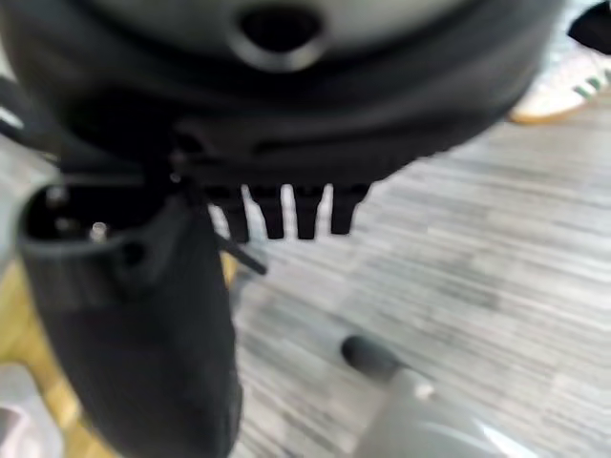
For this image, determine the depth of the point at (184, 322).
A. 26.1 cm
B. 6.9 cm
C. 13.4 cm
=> B
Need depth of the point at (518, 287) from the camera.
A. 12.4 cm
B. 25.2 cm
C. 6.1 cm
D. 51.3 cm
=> D
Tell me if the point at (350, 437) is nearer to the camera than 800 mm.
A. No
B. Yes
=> B
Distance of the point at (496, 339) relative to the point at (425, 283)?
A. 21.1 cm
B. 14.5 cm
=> B
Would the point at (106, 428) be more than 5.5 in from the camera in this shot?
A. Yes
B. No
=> B
